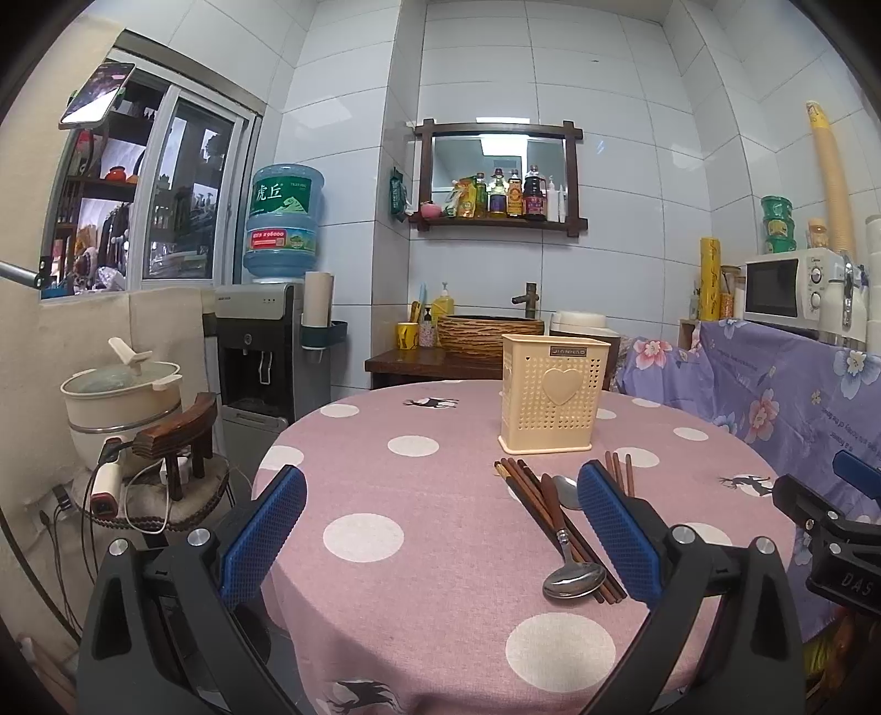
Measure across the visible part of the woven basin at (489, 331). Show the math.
Real size: about 13.9 cm
Edges: (489, 360), (491, 317)
Size in the image = sqrt((491 - 489)^2 + (360 - 317)^2) = 43 px
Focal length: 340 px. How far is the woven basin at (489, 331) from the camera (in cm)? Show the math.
Distance from the camera = focal length * real size / size in the image = 340 * 13.9 / 43 = 109.9 cm
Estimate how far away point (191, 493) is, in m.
0.43
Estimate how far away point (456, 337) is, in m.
1.10
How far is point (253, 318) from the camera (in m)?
0.91
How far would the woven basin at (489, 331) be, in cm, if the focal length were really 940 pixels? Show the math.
Distance from the camera = focal length * real size / size in the image = 940 * 13.9 / 43 = 303.9 cm
